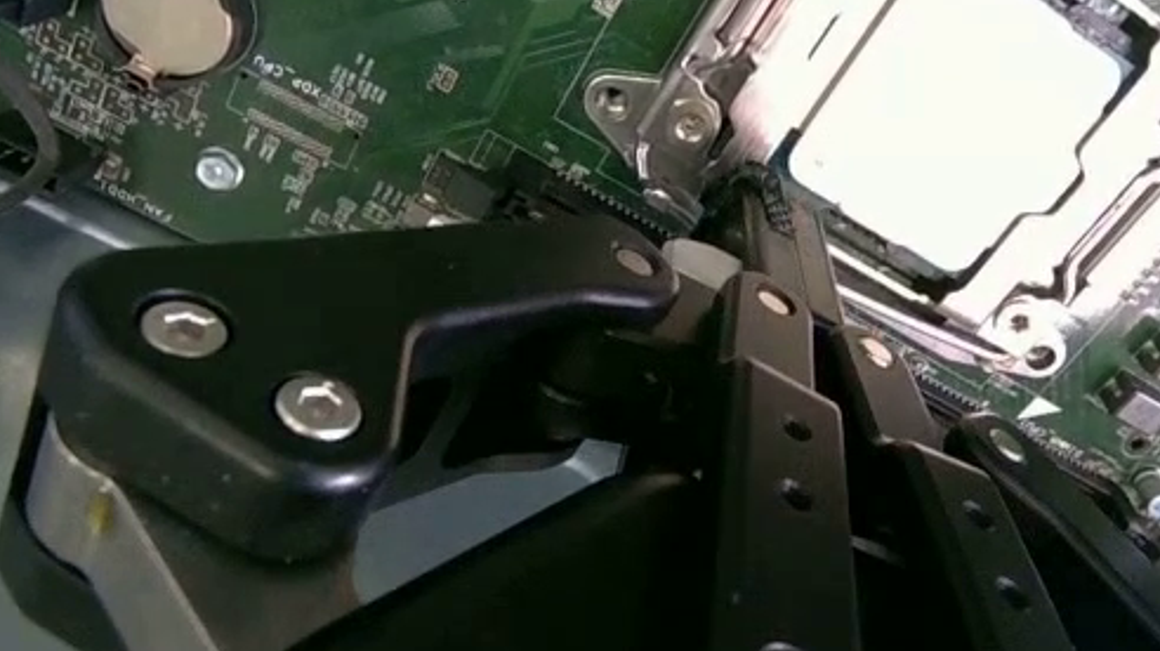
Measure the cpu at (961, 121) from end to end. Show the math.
Physical span ≈ 4.4 cm
Edge pixels: (882, 234), (1045, 3)
Apparent span = sqrt((1045 - 882)^2 + (234 - 3)^2) = 283 px
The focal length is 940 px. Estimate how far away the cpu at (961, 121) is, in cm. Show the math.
Depth = focal length * physical span / apparent span = 940 * 4.4 / 283 = 14.6 cm
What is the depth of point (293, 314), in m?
0.082
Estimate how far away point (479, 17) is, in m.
0.151
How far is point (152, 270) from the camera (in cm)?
7.9
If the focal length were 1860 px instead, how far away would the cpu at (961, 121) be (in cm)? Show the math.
Depth = focal length * physical span / apparent span = 1860 * 4.4 / 283 = 28.9 cm
